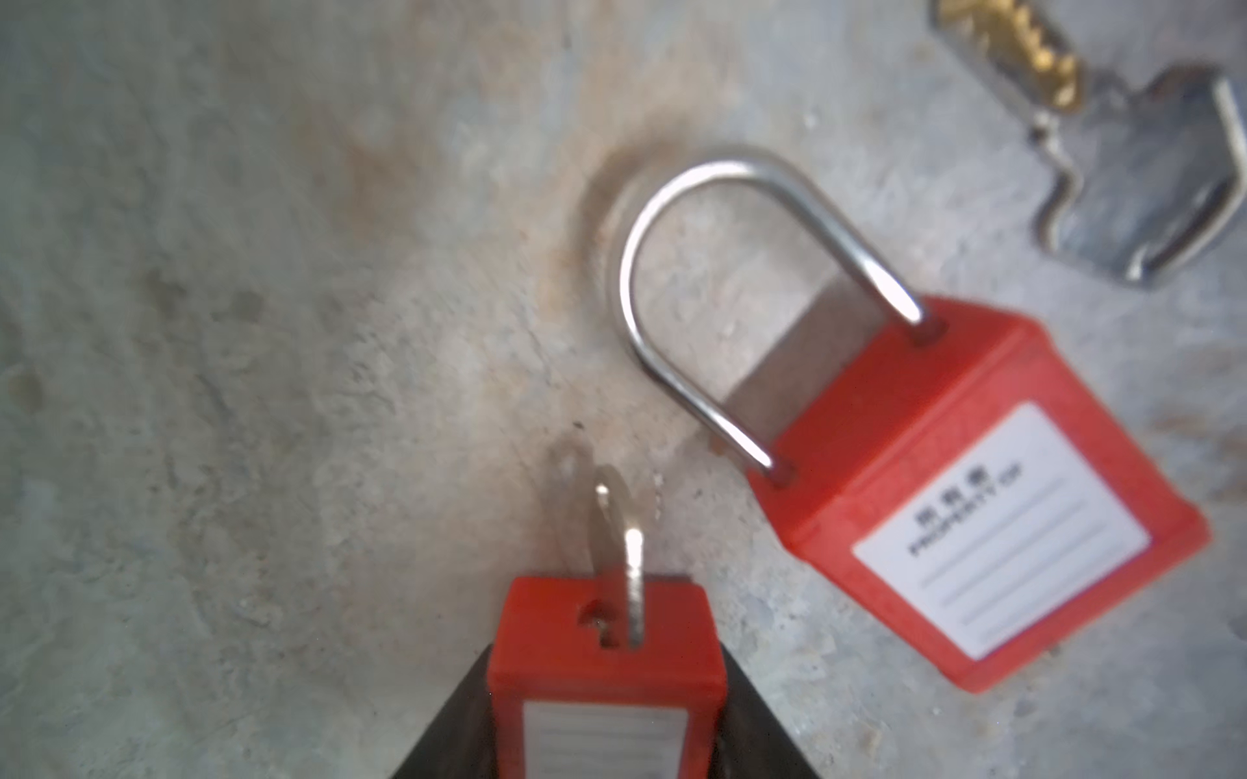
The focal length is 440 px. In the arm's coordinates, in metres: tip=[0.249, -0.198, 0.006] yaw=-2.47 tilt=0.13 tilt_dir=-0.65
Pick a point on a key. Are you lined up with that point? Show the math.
Key: pixel (1075, 101)
Going straight down, the gripper lands at: (597, 665)
Gap right in the picture ≈ 0.064 m
Gap up in the picture ≈ 0.097 m
Picture right, in the arm's axes = (cos(yaw), sin(yaw)) = (cos(-2.47), sin(-2.47)) = (-0.783, -0.622)
Picture up, in the arm's axes = (-sin(yaw), cos(yaw)) = (0.622, -0.783)
Move = gap right × picture right + gap up × picture up = 0.064 × (-0.783, -0.622) + 0.097 × (0.622, -0.783) = (0.010, -0.116) m
New position = tip + move = (0.249, -0.198) + (0.010, -0.116) = (0.259, -0.314) m
Distance to move = √(0.010² + (-0.116)²) = 0.116 m
Lined up (within 0.02 m)? 0.116 ≥ 0.02, so no
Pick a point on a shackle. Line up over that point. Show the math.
Shackle: pixel (751, 166)
Going straight down, the gripper lands at: (597, 665)
Gap right in the picture ≈ 0.021 m
Gap up in the picture ≈ 0.089 m
Picture right, in the arm's axes = (cos(yaw), sin(yaw)) = (cos(-2.47), sin(-2.47)) = (-0.783, -0.622)
Picture up, in the arm's axes = (-sin(yaw), cos(yaw)) = (0.622, -0.783)
Move = gap right × picture right + gap up × picture up = 0.021 × (-0.783, -0.622) + 0.089 × (0.622, -0.783) = (0.039, -0.083) m
New position = tip + move = (0.249, -0.198) + (0.039, -0.083) = (0.288, -0.281) m
Distance to move = √(0.039² + (-0.083)²) = 0.092 m
Already lined up (within 0.02 m)? 0.092 ≥ 0.02, so no
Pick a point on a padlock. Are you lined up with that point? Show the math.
Padlock: pixel (955, 482)
Going straight down, the gripper lands at: (597, 665)
Gap right in the picture ≈ 0.047 m
Gap up in the picture ≈ 0.053 m
Picture right, in the arm's axes = (cos(yaw), sin(yaw)) = (cos(-2.47), sin(-2.47)) = (-0.783, -0.622)
Picture up, in the arm's axes = (-sin(yaw), cos(yaw)) = (0.622, -0.783)
Move = gap right × picture right + gap up × picture up = 0.047 × (-0.783, -0.622) + 0.053 × (0.622, -0.783) = (-0.004, -0.071) m
New position = tip + move = (0.249, -0.198) + (-0.004, -0.071) = (0.245, -0.269) m
Distance to move = √((-0.004)² + (-0.071)²) = 0.071 m
Lined up (within 0.02 m)? 0.071 ≥ 0.02, so no
